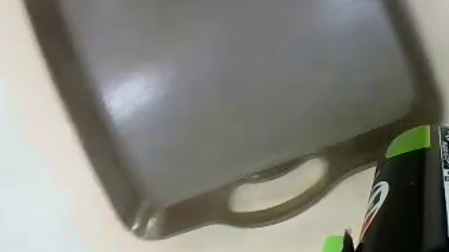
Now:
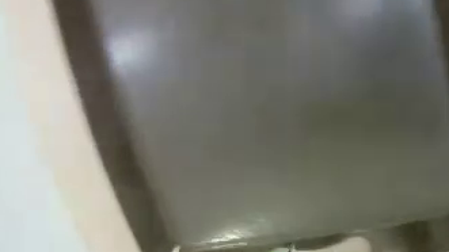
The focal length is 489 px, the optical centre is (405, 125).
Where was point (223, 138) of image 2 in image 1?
[174, 81]
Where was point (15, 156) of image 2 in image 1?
[3, 147]
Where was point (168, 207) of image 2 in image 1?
[138, 163]
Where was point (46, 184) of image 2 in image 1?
[32, 168]
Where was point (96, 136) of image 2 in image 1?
[63, 100]
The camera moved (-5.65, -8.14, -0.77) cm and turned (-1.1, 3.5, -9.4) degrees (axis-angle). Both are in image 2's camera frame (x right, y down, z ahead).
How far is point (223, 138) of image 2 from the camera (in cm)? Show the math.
Same point in image 1: (174, 81)
Lens distortion: too large to triangulate
Depth by eye ≈ 34.6 cm
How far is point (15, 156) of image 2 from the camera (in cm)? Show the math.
Same point in image 1: (3, 147)
Lens distortion: too large to triangulate
Depth by eye ≈ 35.4 cm
